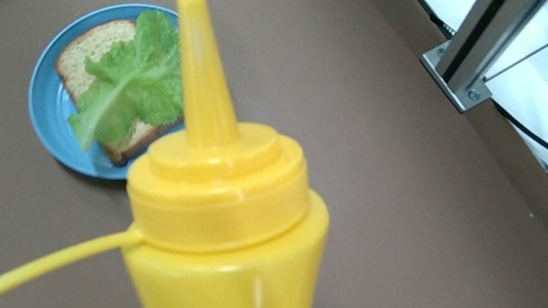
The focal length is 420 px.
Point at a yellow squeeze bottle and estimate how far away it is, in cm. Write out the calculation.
Position in the image: (232, 220)
Opposite edges: (133, 213), (322, 246)
Size in the image = sqrt((322 - 133)^2 + (246 - 213)^2) = 192 px
True size: about 3.9 cm
Distance from the camera = focal length * true size / size in the image = 420 * 3.9 / 192 = 8.5 cm
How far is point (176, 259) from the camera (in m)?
0.080
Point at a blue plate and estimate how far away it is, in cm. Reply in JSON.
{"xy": [50, 105], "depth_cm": 43.1}
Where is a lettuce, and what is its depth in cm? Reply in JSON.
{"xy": [137, 84], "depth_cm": 40.7}
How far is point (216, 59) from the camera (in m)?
0.082
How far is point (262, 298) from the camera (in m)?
0.085
